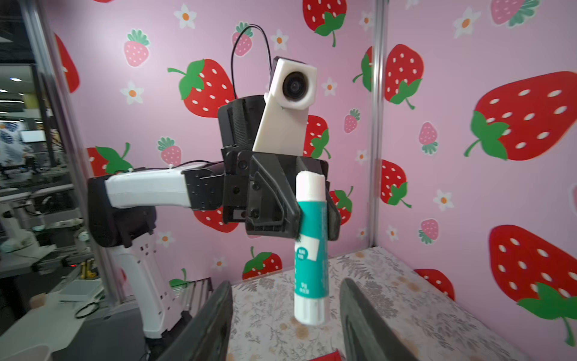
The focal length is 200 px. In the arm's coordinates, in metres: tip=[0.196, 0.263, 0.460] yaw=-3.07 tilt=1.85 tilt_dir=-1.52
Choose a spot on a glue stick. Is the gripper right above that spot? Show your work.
Glue stick: at (311, 258)
Going straight down, the gripper lands: below the picture
Error right in the picture ≈ 0.015 m
Error up in the picture ≈ 0.034 m
Picture right, in the arm's axes = (cos(yaw), sin(yaw)) = (cos(-3.07), sin(-3.07)) = (-0.997, -0.072)
Picture up, in the arm's axes = (-sin(yaw), cos(yaw)) = (0.072, -0.997)
Move = error right * picture right + error up * picture up = 0.015 * (-0.997, -0.072) + 0.034 * (0.072, -0.997) = (-0.013, -0.035) m
Target = tip + move = (0.196, 0.263) + (-0.013, -0.035) = (0.183, 0.228) m
Distance to move = sqrt((-0.013)^2 + (-0.035)^2) = 0.037 m
Lined up (within 0.02 m)? 0.037 >= 0.02, so no
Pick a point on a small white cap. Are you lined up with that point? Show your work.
Small white cap: at (309, 189)
Going straight down, the gripper lands: below the picture
Error right in the picture ≈ 0.019 m
Error up in the picture ≈ 0.052 m
Picture right, in the arm's axes = (cos(yaw), sin(yaw)) = (cos(-3.07), sin(-3.07)) = (-0.997, -0.072)
Picture up, in the arm's axes = (-sin(yaw), cos(yaw)) = (0.072, -0.997)
Move = error right * picture right + error up * picture up = 0.019 * (-0.997, -0.072) + 0.052 * (0.072, -0.997) = (-0.015, -0.053) m
Target = tip + move = (0.196, 0.263) + (-0.015, -0.053) = (0.181, 0.210) m
Distance to move = sqrt((-0.015)^2 + (-0.053)^2) = 0.055 m
Lined up (within 0.02 m)? 0.055 >= 0.02, so no
